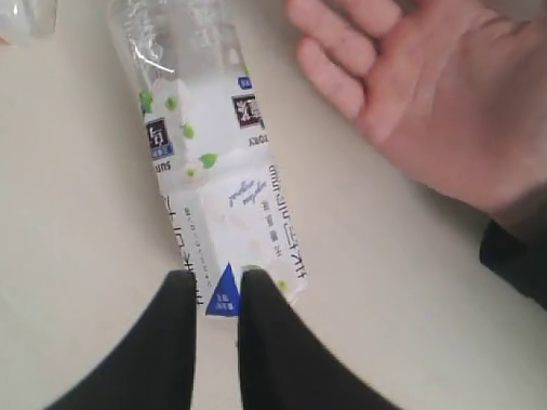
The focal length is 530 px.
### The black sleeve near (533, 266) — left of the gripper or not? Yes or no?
No.

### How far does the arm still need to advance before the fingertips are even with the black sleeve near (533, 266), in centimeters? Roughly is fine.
9

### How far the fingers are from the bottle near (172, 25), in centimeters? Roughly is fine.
17

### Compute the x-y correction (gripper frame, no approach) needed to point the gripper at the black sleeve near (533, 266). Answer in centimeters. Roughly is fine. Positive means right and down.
13, 5

